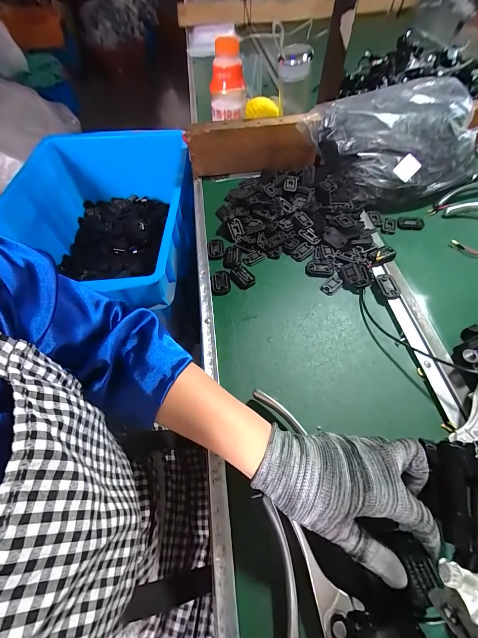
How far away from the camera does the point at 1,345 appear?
17.1 centimetres

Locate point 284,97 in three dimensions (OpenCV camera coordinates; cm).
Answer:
(8.8, -43.0, 53.9)

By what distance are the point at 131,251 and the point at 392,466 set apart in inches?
28.76

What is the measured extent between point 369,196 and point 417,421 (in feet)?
1.266

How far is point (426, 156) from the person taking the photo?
1.536ft

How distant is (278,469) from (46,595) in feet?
0.506

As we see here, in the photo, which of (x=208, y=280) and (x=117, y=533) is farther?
(x=208, y=280)

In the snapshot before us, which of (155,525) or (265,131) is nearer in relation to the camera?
(155,525)

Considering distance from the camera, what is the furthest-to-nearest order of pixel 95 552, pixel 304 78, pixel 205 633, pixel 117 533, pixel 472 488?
pixel 304 78 > pixel 205 633 > pixel 472 488 > pixel 117 533 > pixel 95 552

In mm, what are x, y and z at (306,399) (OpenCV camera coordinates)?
(80, 96, 330)

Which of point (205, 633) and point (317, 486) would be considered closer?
point (317, 486)

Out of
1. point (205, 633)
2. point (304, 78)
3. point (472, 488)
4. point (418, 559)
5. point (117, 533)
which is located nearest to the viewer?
point (117, 533)

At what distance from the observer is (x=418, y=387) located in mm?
333

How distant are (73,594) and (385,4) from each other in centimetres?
205.8

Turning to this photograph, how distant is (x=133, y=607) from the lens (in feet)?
0.831

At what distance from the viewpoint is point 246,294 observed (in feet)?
1.355

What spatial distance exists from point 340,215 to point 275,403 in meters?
0.323

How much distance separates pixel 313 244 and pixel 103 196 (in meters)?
0.747

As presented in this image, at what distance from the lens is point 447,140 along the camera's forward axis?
463 mm

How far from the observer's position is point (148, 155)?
786mm

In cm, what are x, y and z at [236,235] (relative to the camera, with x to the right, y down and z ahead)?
(-0.4, -14.2, 47.3)

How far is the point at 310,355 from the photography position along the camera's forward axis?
359mm

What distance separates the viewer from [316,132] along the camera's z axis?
0.503 meters
